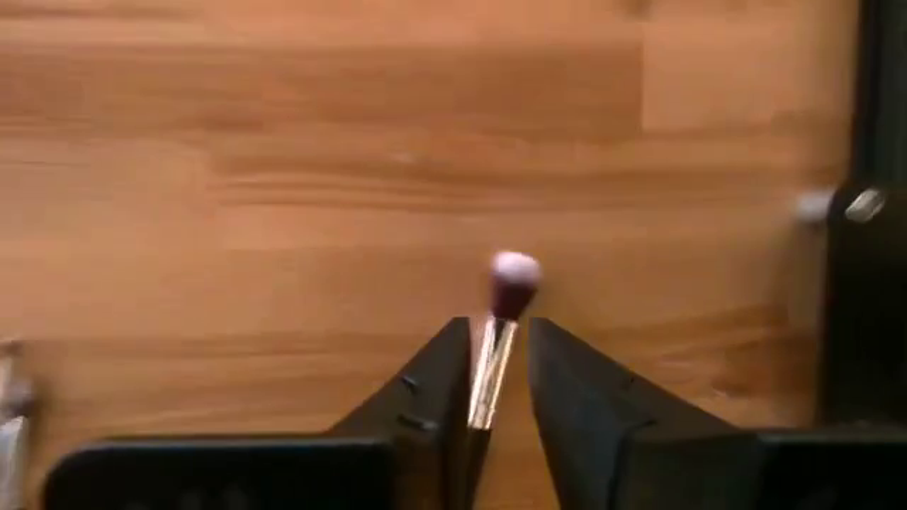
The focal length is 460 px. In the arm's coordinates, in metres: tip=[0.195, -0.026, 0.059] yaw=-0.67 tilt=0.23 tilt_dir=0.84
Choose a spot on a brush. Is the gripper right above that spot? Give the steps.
Brush: at (499, 340)
Spot straight below the gripper: (486, 278)
Gap right in the image ≈ 0.006 m
Gap up in the image ≈ -0.025 m
Image right, in the arm's axes = (cos(yaw), sin(yaw)) = (cos(-0.67), sin(-0.67)) = (0.784, -0.621)
Image up, in the arm's axes = (-sin(yaw), cos(yaw)) = (0.621, 0.784)
Move = gap right × image right + gap up × image up = 0.006 × (0.784, -0.621) + (-0.025) × (0.621, 0.784) = (-0.011, -0.023) m
New position = tip + move = (0.195, -0.026) + (-0.011, -0.023) = (0.184, -0.049) m
Distance to move = √((-0.011)² + (-0.023)²) = 0.025 m
Lined up (within 0.02 m)? 0.025 ≥ 0.02, so no
